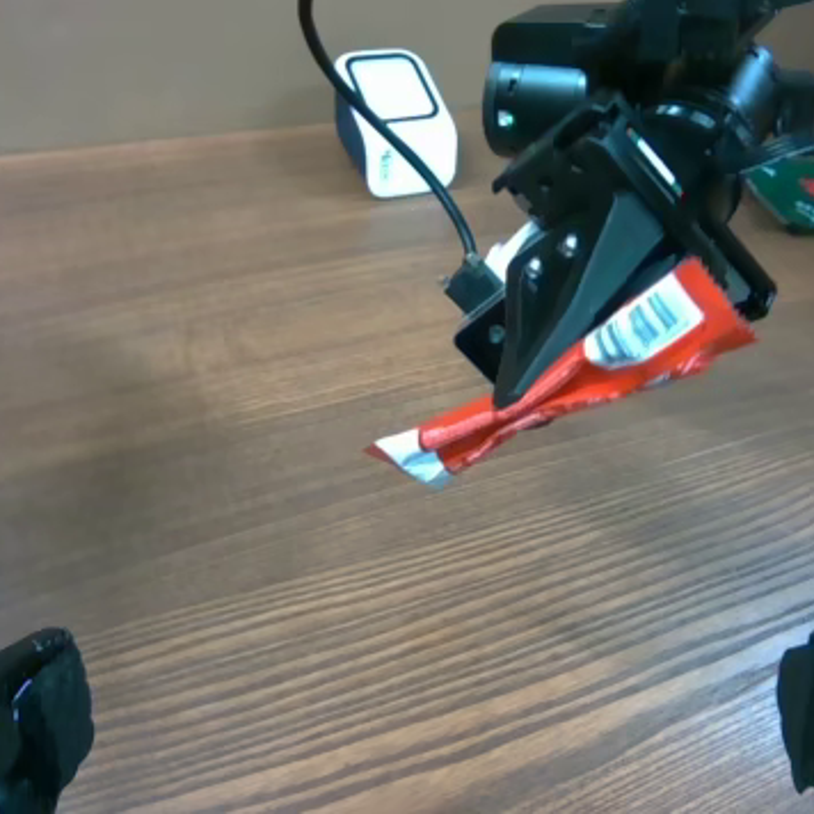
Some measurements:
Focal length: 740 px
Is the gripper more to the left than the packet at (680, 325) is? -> yes
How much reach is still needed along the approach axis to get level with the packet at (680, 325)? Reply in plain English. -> The gripper's remaining advance to be level with the packet at (680, 325) is 12.2 cm.
